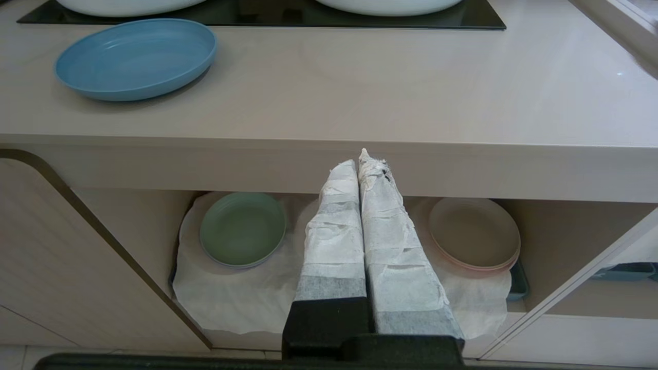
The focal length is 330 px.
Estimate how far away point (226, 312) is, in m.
0.730
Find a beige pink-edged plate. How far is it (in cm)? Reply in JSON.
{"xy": [473, 232], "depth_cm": 72.5}
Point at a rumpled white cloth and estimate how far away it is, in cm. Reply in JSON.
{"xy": [242, 298], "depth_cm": 70.2}
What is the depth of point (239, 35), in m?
0.481
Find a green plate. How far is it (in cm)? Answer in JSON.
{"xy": [242, 228], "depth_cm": 75.9}
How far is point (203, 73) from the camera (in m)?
0.414
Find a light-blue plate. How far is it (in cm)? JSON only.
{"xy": [135, 57], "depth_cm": 44.1}
